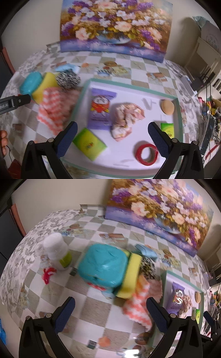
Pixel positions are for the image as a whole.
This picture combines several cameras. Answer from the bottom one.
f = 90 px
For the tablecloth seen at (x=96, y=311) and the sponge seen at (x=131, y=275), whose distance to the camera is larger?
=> The tablecloth.
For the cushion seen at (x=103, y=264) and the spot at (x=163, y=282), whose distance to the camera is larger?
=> The spot at (x=163, y=282).
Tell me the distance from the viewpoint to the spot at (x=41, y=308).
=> The spot at (x=41, y=308) sits about 16.4 cm away.
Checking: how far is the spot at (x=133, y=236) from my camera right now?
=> Maybe 31.6 cm.
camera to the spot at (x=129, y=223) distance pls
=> That's 35.0 cm.
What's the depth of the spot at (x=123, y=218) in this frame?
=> 33.8 cm or so.
